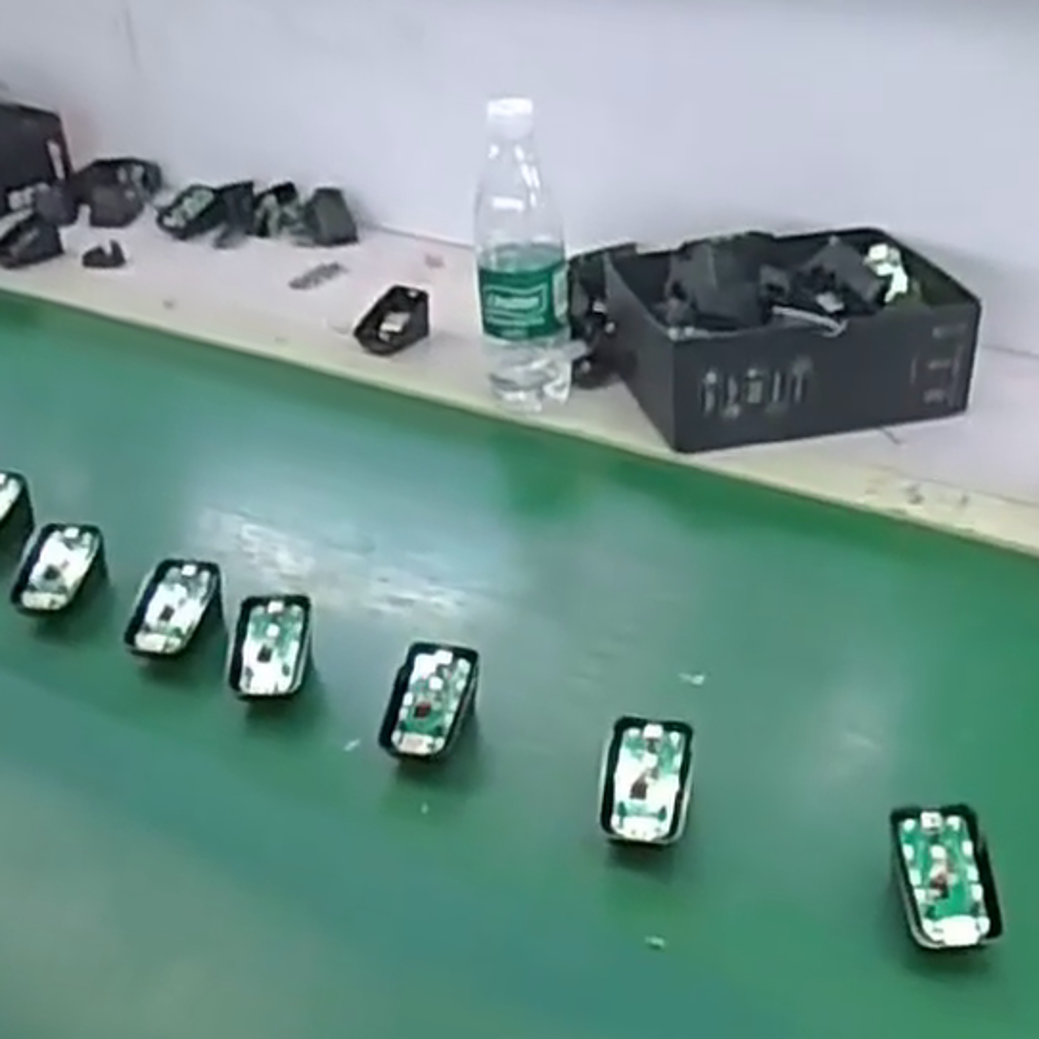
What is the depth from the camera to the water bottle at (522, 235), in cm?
95.4
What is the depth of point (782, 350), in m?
0.943
